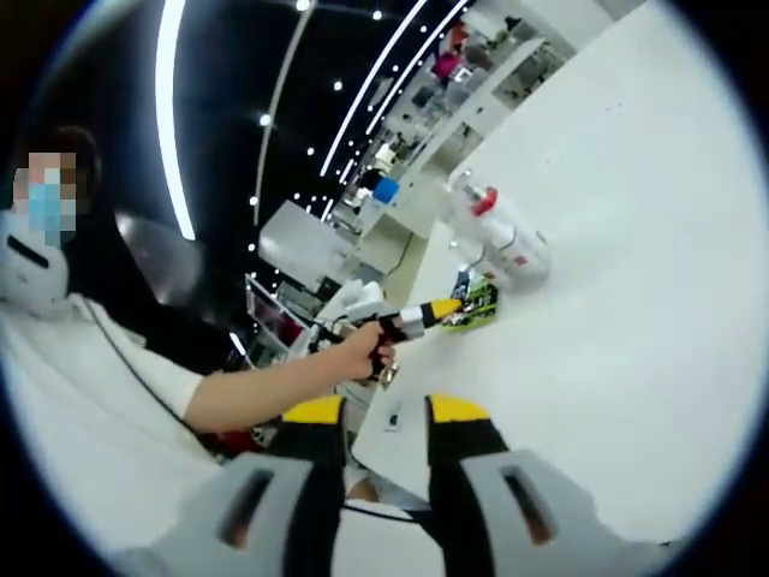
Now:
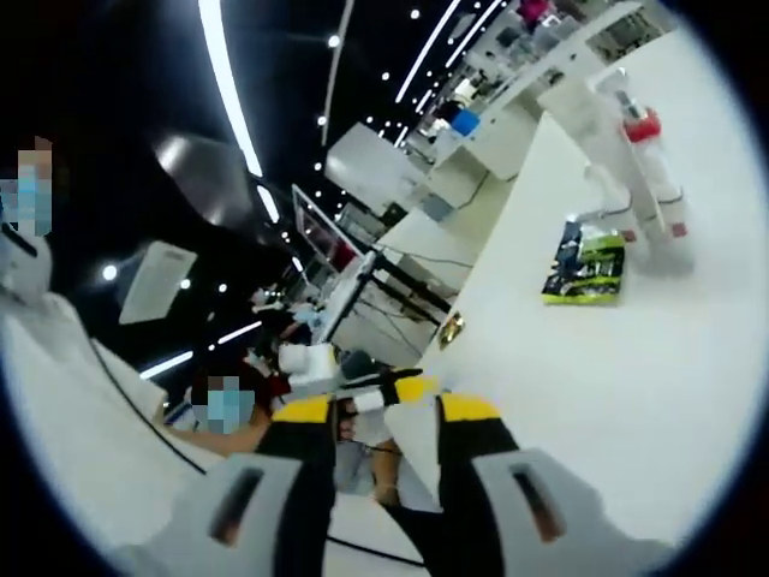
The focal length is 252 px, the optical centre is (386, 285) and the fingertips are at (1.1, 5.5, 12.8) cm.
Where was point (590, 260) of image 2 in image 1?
[476, 297]
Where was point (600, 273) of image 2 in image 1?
[482, 304]
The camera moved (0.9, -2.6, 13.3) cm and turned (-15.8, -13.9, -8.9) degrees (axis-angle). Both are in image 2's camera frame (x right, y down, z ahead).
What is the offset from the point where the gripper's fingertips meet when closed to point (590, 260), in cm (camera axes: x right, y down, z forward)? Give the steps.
In image 1: (476, 297)
Lens distortion: too large to triangulate
Depth by eye: about 22.7 cm
Right of the camera: about 24.4 cm
Down from the camera: about -3.0 cm
Offset = (right, down, depth) - fingertips = (24.4, -3.0, 22.7) - (1.1, 5.5, 12.8) = (23.3, -8.5, 9.9) cm
Between the fingers? no
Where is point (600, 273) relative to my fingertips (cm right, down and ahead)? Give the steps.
In image 1: (482, 304)
Lens distortion: too large to triangulate
Depth by eye: about 20.4 cm
Right of the camera: about 23.7 cm
Down from the camera: about -1.3 cm
Offset = (right, down, depth) - fingertips = (23.7, -1.3, 20.4) - (1.1, 5.5, 12.8) = (22.6, -6.8, 7.6) cm
Between the fingers? no
